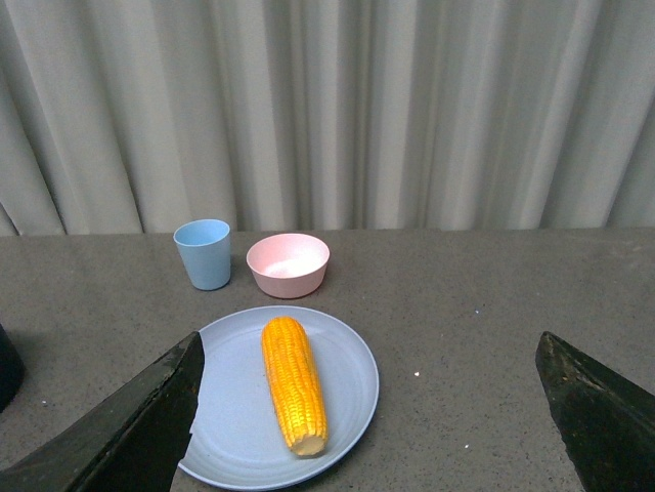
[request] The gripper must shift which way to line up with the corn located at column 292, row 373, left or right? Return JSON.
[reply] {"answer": "left"}
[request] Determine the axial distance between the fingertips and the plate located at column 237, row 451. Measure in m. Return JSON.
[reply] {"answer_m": 0.150}
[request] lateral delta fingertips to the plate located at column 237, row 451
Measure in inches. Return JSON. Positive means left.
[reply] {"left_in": 3.5}
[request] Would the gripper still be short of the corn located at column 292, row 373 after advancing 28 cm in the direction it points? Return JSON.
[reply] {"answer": false}
